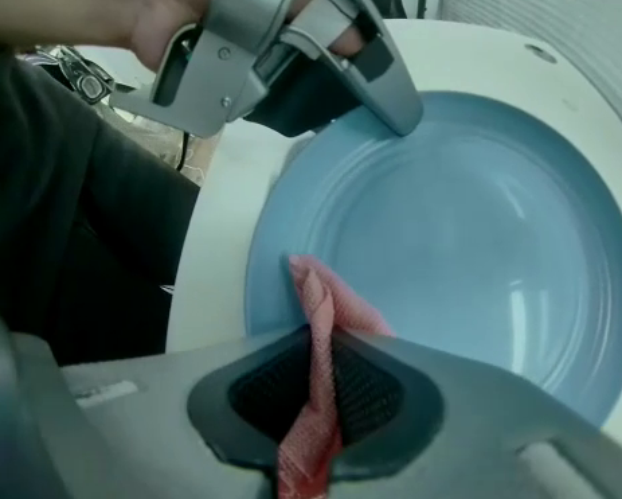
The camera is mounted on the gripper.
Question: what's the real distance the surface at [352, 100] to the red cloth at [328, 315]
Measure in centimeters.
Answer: 13 cm

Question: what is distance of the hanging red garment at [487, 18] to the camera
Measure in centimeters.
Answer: Hanging red garment not found

